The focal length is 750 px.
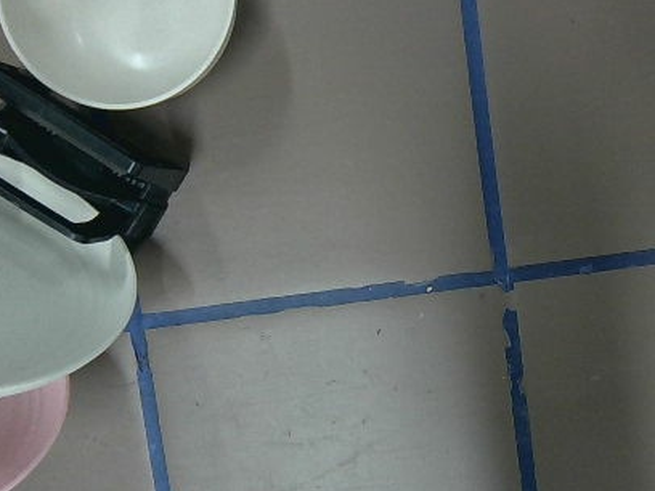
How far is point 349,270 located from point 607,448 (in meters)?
0.206

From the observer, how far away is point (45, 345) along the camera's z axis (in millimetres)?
401

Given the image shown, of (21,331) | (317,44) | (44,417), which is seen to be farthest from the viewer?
(317,44)

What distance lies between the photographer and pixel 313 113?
18.76 inches

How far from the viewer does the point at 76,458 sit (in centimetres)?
51.6

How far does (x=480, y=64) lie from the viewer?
18.14 inches

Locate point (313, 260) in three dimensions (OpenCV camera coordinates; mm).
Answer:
(-8, 10, 485)

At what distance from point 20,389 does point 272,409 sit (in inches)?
6.97

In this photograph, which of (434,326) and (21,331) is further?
(434,326)

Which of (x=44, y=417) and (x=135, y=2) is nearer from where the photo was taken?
(x=44, y=417)

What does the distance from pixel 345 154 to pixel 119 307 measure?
0.162 m

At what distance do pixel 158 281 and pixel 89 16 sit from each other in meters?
0.166

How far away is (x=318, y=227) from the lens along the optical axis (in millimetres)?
482

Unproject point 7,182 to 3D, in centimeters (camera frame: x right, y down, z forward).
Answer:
(-17.5, -3.4, 43.8)

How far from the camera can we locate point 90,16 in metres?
0.478

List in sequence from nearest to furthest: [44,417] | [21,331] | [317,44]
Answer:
[21,331] < [44,417] < [317,44]

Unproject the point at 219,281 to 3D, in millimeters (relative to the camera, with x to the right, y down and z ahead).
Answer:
(-69, 23, 494)

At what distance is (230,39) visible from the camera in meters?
0.479

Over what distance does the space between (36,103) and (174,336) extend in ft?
0.539

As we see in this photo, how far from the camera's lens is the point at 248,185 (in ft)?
1.594

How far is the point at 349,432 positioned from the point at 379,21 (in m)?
0.262

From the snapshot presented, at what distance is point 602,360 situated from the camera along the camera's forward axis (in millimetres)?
466
